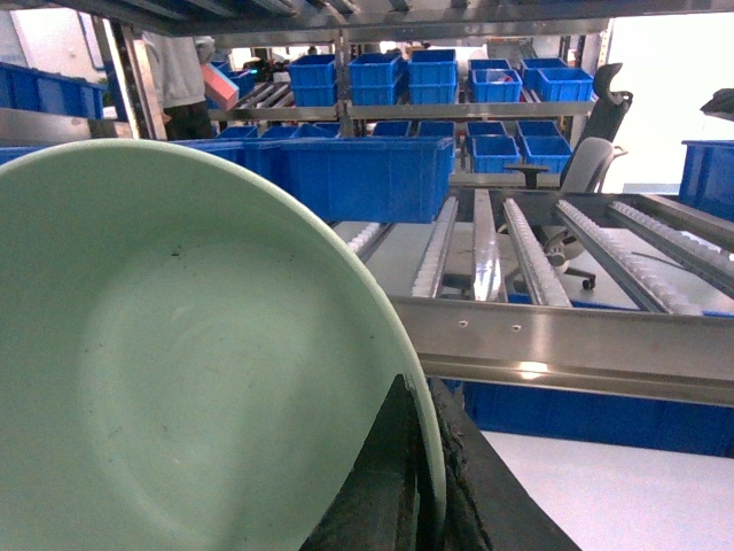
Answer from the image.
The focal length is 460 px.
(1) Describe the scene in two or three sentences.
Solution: A pale green round dish is held up close to the camera by dark gripper fingers, above a white surface. Behind it are metal racks with rows of rollers, holding many blue plastic bins. An office-style chair and part of a person in a light top can be seen in the background.
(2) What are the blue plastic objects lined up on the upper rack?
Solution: Storage bins
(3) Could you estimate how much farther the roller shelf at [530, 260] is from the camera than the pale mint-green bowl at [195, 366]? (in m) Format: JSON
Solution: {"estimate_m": 0.653}
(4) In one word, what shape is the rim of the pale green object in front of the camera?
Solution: Round
